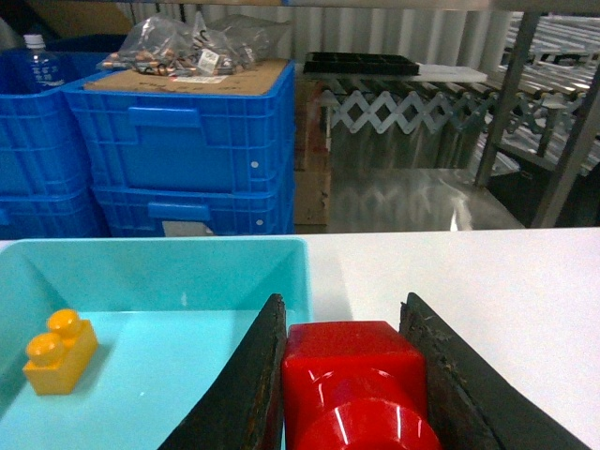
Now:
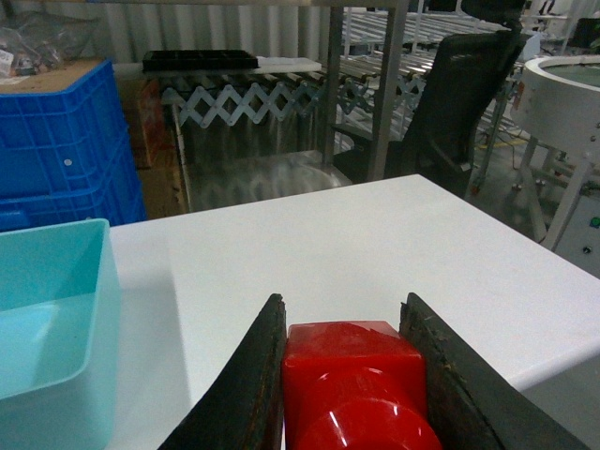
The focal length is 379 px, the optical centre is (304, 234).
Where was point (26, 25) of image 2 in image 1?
[231, 27]
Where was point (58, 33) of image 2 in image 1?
[255, 35]
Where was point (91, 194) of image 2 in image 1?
[268, 198]
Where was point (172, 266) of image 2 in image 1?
[346, 293]
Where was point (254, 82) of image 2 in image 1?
[413, 90]
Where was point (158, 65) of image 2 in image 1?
[319, 66]
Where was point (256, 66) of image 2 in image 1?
[416, 73]
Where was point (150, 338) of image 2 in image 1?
hidden
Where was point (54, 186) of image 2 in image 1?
[238, 185]
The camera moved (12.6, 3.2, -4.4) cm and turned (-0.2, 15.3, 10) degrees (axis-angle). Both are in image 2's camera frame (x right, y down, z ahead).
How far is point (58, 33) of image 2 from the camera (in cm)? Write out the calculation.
Match in image 1: (255, 35)
Lens distortion: small
With the camera's turn undone = (255, 35) rotated by (0.2, -15.3, -10) degrees = (107, 38)
Disparity in x = 107 − 58 = 49 px
Pixels from centre = 107 − 304 = -197 px
Depth = (focal length × move right − pixels from centre × move ahead) ÷ disparity = (379 × 12.6 − (-197) × (-4.4)) ÷ 49 = (4775.4 − 866.8) ÷ 49 = 3908.6 ÷ 49 = 79.8 cm
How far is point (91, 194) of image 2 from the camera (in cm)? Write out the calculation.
Match in image 1: (268, 198)
Lens distortion: small
With the camera's turn undone = (268, 198) rotated by (0.2, -15.3, -10) degrees = (155, 211)
Disparity in x = 155 − 91 = 64 px
Pixels from centre = 155 − 304 = -149 px
Depth = (focal length × move right − pixels from centre × move ahead) ÷ disparity = (379 × 12.6 − (-149) × (-4.4)) ÷ 64 = (4775.4 − 655.6) ÷ 64 = 4119.8 ÷ 64 = 64.4 cm
